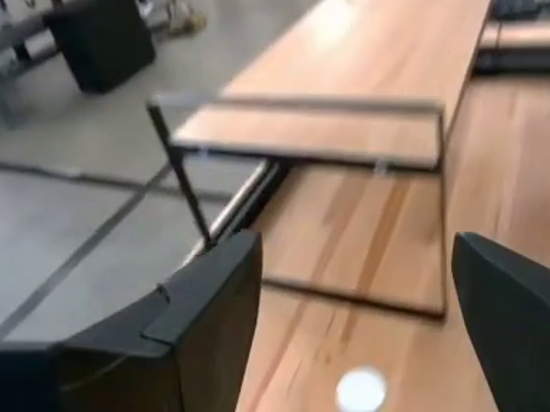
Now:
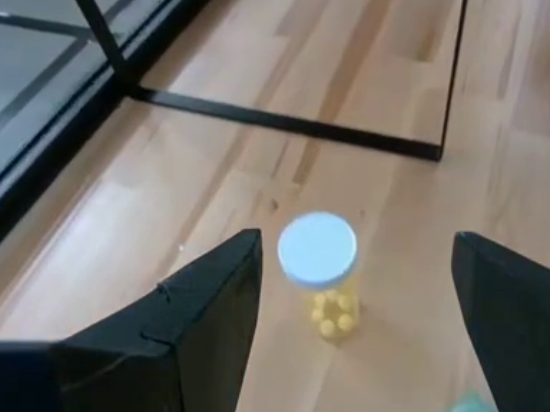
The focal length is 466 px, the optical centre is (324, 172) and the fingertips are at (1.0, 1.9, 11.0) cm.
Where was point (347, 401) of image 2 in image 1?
out of view
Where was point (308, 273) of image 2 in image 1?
[355, 406]
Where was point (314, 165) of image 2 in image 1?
[355, 328]
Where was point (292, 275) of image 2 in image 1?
[345, 409]
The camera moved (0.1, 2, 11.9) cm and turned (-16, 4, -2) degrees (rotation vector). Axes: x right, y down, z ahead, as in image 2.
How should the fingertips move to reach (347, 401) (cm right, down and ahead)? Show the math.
Same point in image 1: out of view, so can't triangulate
Depth by eye ≈ 17.9 cm
Right of the camera = (x - centre x) × depth / focal length = (347 - 324) × 17.9 / 466 = 0.9 cm
Down from the camera = (y - centre y) × depth / focal length = (401 - 172) × 17.9 / 466 = 8.8 cm
From the fingertips = (right, down, depth) - fingertips = (0.9, 8.8, 17.9) - (1.0, 1.9, 11.0) = (-0.1, 6.9, 6.9) cm
Is that point where the fingertips would close? no
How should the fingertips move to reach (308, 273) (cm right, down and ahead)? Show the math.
Same point in image 1: (355, 406)
Lens distortion: small, but the parallax is too slight for a reliable depth
Depth by eye ≈ 14.8 cm
Right of the camera = (x - centre x) × depth / focal length = (308 - 324) × 14.8 / 466 = -0.5 cm
Down from the camera = (y - centre y) × depth / focal length = (273 - 172) × 14.8 / 466 = 3.2 cm
From the fingertips = (right, down, depth) - fingertips = (-0.5, 3.2, 14.8) - (1.0, 1.9, 11.0) = (-1.5, 1.3, 3.8) cm
Is that point where the fingertips would close? no
